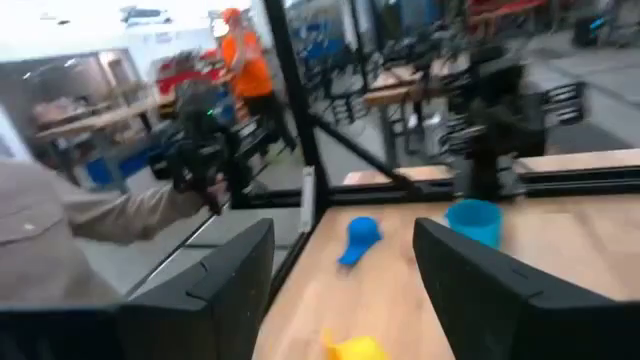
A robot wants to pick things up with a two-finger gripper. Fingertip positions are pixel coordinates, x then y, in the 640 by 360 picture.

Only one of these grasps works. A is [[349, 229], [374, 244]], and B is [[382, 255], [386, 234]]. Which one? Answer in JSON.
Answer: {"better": "A", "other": "misses"}

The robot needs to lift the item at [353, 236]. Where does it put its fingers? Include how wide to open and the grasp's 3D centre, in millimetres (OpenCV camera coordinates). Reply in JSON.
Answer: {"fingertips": [[343, 235], [388, 231]], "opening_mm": 89, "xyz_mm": [89, 107, 634]}

